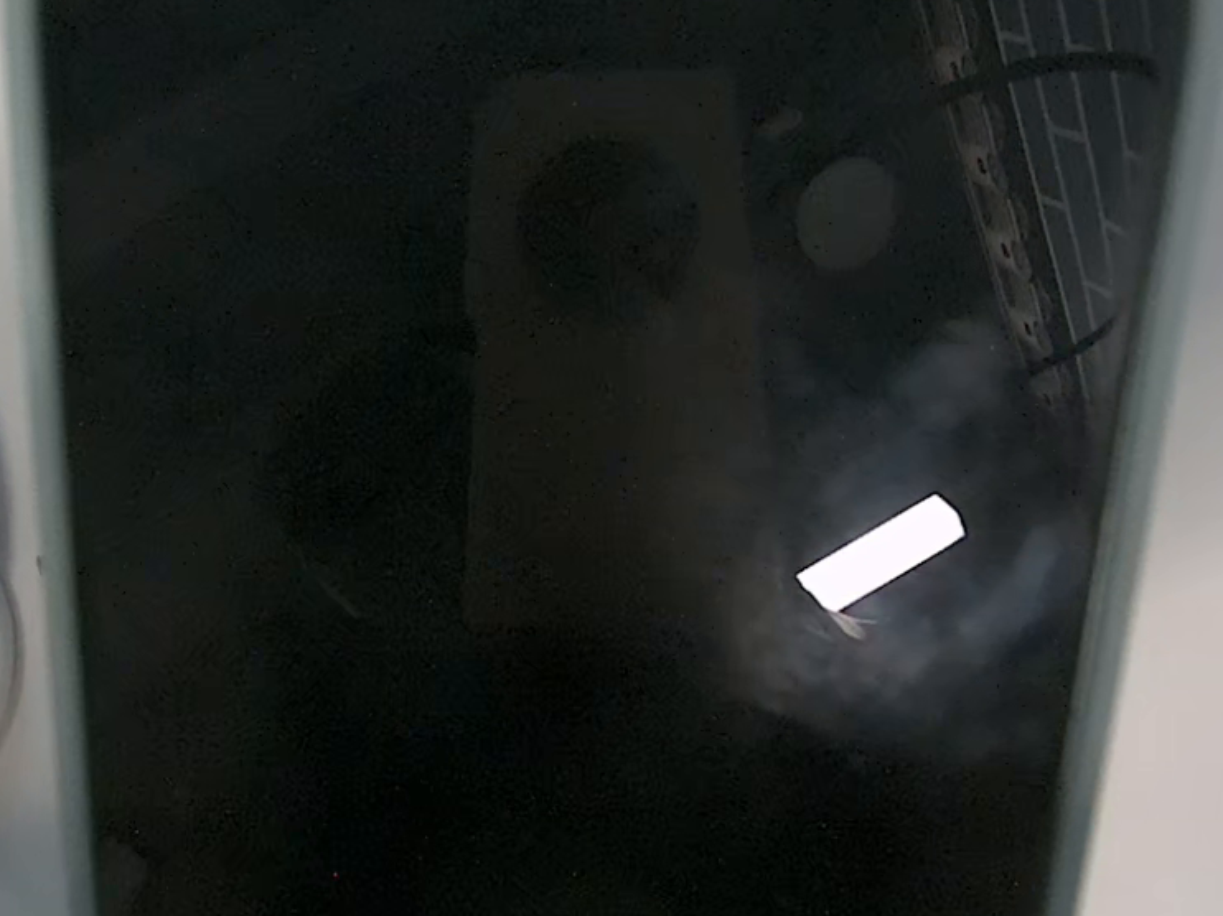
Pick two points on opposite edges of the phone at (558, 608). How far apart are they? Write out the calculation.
True size: about 7.0 cm
Edge pixels: (51, 608), (1119, 608)
Size in pixels = 1119 - 51 = 1068 px
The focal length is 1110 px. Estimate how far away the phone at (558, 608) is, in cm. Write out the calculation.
Depth = focal length * true size / size in pixels = 1110 * 7.0 / 1068 = 7.3 cm
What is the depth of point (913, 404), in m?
0.069
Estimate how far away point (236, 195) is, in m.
0.068
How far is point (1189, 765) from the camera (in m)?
0.171
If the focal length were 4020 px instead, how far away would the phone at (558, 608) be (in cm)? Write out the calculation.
Depth = focal length * true size / size in pixels = 4020 * 7.0 / 1068 = 26.3 cm
